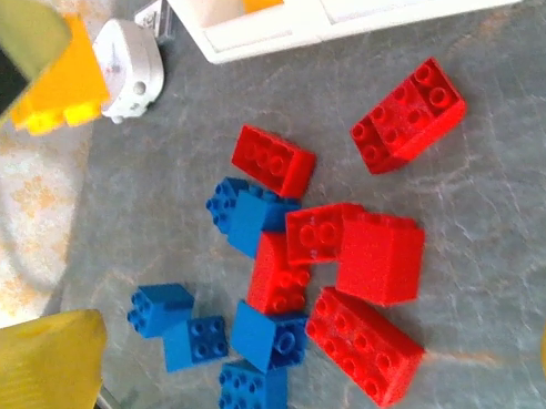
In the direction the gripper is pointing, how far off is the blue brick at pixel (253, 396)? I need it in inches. ~4.6 inches
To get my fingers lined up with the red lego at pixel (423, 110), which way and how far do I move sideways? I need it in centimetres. right 5.1 centimetres
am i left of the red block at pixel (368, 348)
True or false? true
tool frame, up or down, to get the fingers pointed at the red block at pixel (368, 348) down
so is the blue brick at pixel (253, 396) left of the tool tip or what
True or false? true
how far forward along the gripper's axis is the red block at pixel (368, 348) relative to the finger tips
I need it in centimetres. ~9.1 centimetres
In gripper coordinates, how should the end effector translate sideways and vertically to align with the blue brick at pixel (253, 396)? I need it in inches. left 1.8 inches, then down 7.2 inches
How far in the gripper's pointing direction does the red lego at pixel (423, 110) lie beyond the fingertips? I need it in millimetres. ~145 millimetres
